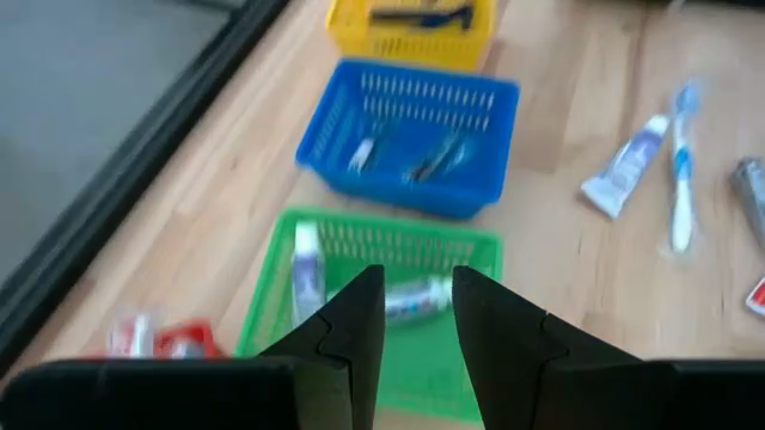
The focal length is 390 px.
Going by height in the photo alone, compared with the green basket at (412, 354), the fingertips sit higher.
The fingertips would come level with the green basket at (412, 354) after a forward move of 127 millimetres.
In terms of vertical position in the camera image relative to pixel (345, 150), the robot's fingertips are further down.
